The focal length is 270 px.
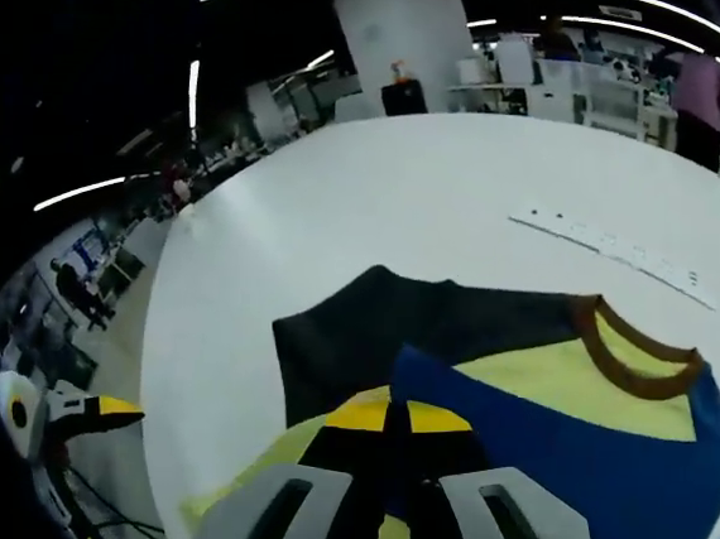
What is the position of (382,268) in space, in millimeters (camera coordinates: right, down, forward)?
(24, -1, 291)

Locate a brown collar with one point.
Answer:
[637, 351]

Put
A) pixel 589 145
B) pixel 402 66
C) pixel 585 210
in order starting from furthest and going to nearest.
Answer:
pixel 402 66
pixel 589 145
pixel 585 210

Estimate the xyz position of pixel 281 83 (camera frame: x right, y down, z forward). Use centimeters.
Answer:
(-163.1, -356.1, 411.4)

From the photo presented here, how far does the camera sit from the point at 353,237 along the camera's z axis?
1.225 feet

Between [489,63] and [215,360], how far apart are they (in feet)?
8.33

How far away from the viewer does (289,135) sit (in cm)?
465.5

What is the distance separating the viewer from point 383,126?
3.150 ft

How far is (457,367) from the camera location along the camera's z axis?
0.595 feet

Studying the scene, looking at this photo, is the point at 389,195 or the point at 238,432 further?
the point at 389,195

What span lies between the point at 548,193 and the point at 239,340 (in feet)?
1.50

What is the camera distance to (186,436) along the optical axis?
208 millimetres

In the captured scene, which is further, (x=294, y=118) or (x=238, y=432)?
(x=294, y=118)

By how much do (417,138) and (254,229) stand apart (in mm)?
497

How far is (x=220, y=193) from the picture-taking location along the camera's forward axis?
3.619 ft

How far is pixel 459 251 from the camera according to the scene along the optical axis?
28.0cm

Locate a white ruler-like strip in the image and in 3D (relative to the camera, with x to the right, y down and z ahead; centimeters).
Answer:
(610, 254), at (26.5, -1.9, 19.2)

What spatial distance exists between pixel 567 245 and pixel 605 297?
0.08 meters

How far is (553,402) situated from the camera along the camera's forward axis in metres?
0.13
